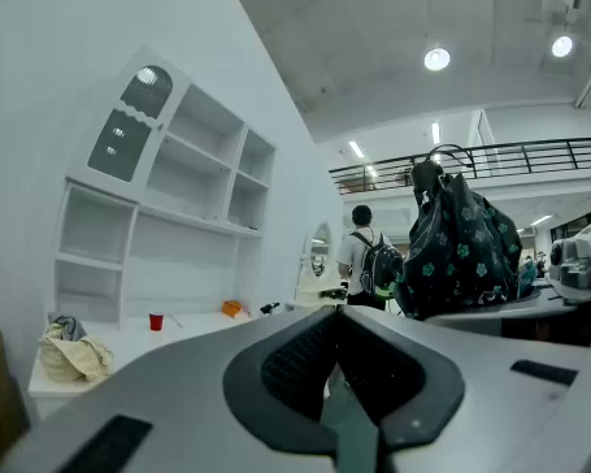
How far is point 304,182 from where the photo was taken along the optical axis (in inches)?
83.47

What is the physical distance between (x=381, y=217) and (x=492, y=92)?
14.766 feet

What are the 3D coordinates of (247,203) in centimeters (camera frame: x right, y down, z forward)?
(-33.2, -22.2, 134.1)

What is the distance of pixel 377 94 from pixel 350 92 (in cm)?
77.7

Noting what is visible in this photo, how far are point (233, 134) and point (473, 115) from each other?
6.121 metres

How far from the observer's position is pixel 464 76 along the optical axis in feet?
8.913

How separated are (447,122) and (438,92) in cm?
95.3

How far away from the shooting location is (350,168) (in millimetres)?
4945

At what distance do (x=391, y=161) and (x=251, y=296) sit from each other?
484.5 cm

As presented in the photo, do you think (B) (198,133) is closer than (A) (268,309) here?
Yes

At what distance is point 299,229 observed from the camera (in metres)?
2.060

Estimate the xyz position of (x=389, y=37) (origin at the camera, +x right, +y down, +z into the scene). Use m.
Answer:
(1.721, -4.130, 2.522)

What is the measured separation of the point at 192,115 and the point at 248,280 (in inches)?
41.57

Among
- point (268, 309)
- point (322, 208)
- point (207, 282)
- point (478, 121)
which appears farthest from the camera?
point (478, 121)

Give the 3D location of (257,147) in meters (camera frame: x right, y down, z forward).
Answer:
(-0.288, -0.631, 1.338)

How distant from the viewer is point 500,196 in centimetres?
295.3

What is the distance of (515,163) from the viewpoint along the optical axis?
2667 mm

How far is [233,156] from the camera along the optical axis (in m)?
1.079

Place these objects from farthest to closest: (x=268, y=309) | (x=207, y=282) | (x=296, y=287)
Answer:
(x=296, y=287)
(x=268, y=309)
(x=207, y=282)

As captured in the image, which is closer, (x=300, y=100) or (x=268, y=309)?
(x=268, y=309)

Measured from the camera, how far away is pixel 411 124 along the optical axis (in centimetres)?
410.1

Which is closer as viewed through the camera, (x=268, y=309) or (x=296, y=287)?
(x=268, y=309)

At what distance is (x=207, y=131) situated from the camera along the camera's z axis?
113.1 centimetres
